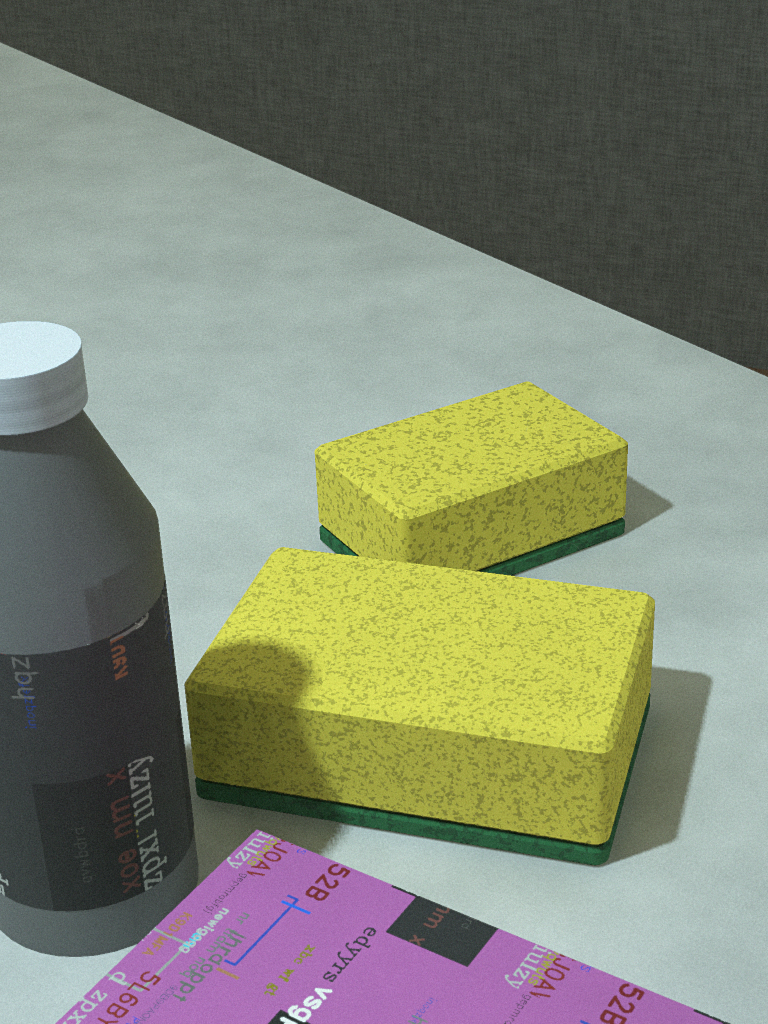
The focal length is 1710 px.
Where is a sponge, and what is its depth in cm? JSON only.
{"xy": [427, 702], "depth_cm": 44.0}
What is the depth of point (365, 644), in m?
0.46
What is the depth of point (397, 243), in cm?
83.1
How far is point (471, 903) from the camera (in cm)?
43.1
